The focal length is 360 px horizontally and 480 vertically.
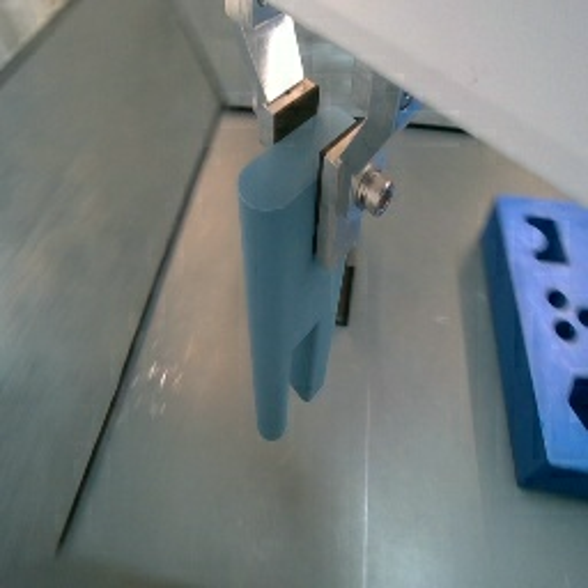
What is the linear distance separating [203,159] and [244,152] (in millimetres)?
61

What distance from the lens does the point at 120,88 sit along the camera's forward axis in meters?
0.458

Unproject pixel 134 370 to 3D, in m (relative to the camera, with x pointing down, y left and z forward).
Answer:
(0.058, 0.160, 0.374)

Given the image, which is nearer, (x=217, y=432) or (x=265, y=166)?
(x=265, y=166)

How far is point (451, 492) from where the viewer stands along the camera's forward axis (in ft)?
1.011

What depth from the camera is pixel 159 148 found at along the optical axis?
1.557ft

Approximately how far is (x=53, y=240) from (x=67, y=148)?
0.087 m

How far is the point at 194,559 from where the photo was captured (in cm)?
29.2

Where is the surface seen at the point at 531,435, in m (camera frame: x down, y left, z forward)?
(0.086, -0.201, 0.293)

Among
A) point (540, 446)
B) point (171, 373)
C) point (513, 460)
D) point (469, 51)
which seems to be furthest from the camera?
point (171, 373)

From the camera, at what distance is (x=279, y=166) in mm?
120

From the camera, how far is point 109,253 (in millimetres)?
387

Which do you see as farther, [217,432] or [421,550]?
[217,432]

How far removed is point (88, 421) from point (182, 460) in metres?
0.092

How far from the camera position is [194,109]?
540 mm

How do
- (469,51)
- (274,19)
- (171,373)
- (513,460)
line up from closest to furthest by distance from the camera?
(469,51) < (274,19) < (513,460) < (171,373)

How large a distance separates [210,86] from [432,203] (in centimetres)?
37.3

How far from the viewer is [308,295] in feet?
0.506

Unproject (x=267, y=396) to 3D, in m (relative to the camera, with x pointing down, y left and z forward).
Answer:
(0.040, 0.011, 0.194)

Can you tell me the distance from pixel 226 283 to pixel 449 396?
0.835 feet

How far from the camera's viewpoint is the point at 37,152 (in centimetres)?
36.6

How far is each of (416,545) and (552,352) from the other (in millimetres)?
171

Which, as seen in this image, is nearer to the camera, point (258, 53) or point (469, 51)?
point (469, 51)
